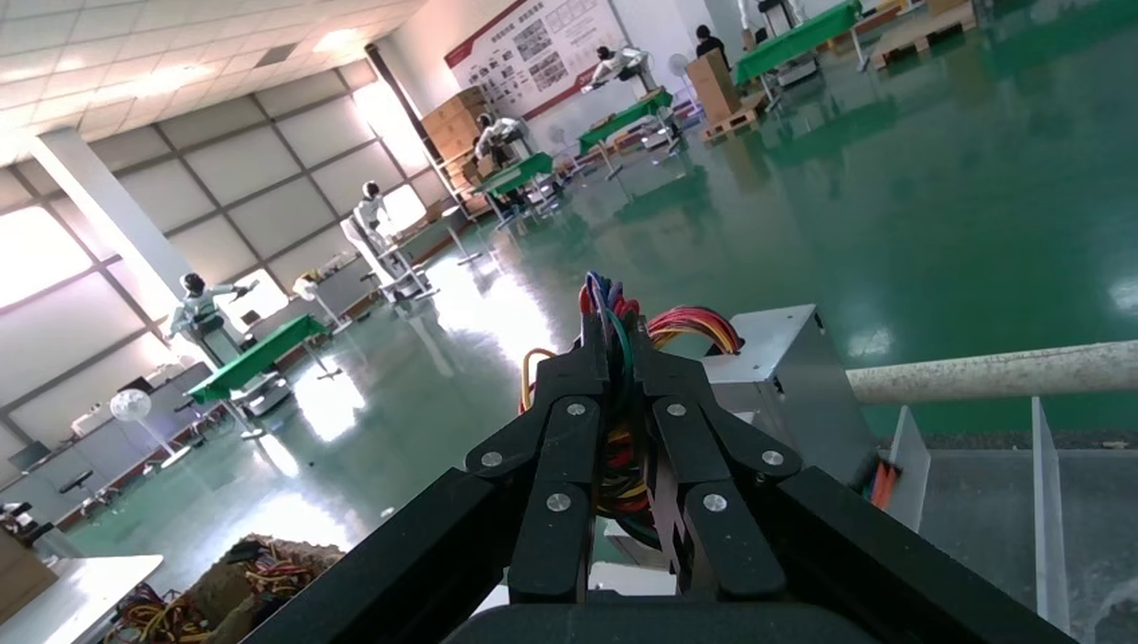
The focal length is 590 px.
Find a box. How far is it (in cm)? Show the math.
Pixel: (709, 74)
Edge pixels: (701, 57), (728, 117)
Size in pixels = √((728 - 701)² + (117 - 57)²) = 66 px
Physical size ≈ 73.0 cm
Distance from the camera = focal length × physical size / size in pixels = 590 × 73.0 / 66 = 652.6 cm
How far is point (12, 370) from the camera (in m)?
5.861
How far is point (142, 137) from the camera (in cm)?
721.8
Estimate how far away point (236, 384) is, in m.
5.623
